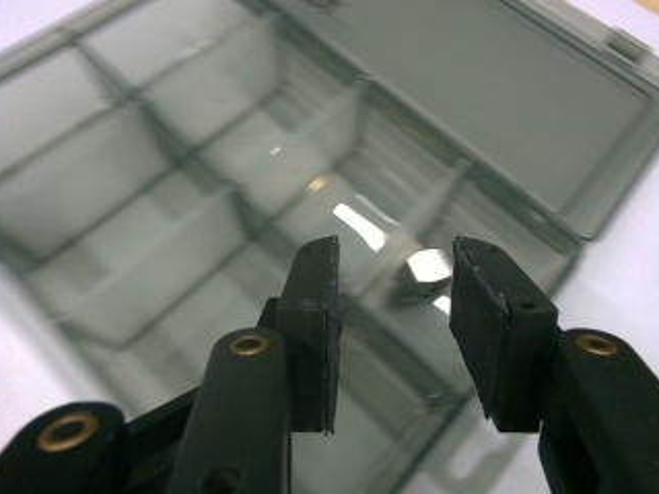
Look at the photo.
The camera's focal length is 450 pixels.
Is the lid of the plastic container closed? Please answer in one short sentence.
No, the lid is open.
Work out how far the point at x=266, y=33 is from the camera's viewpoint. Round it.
0.18 meters
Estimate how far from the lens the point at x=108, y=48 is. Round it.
0.20 meters
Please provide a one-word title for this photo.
Organizer
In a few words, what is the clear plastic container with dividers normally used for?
Sorting and storing small items
